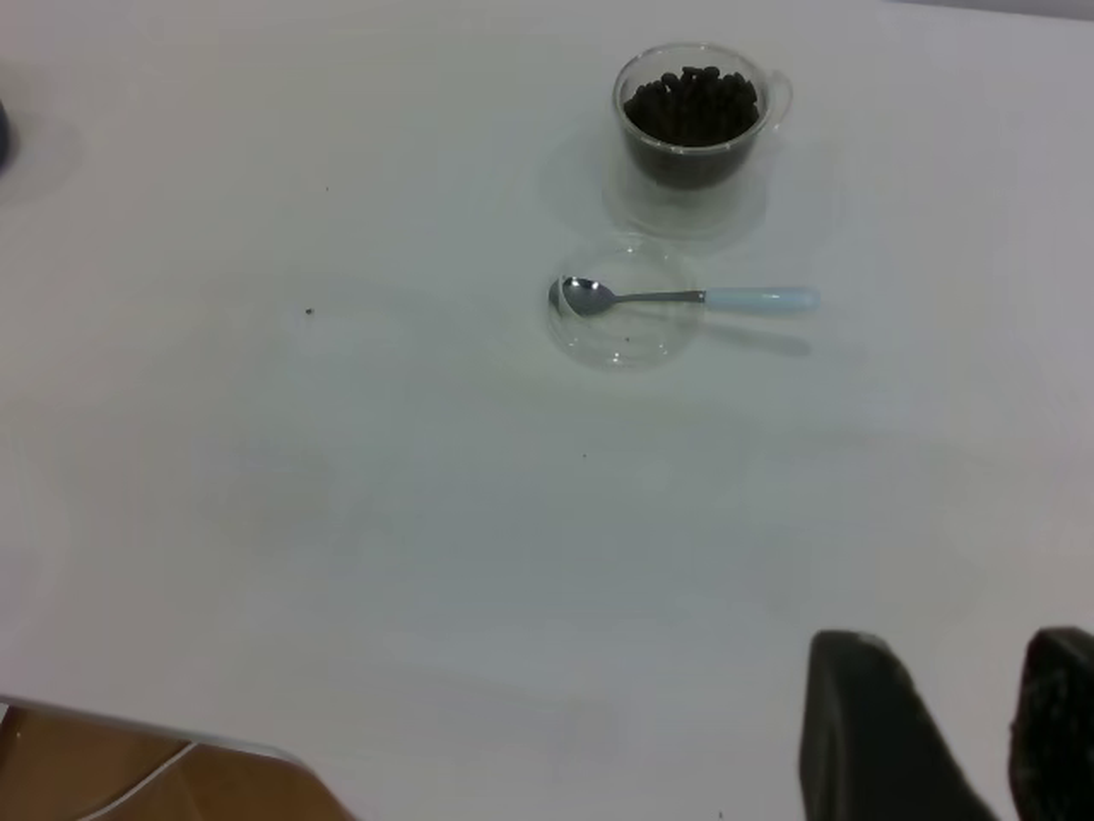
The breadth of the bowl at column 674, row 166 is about 8.4 centimetres.
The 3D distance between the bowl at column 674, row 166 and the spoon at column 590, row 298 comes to 8.4 centimetres.
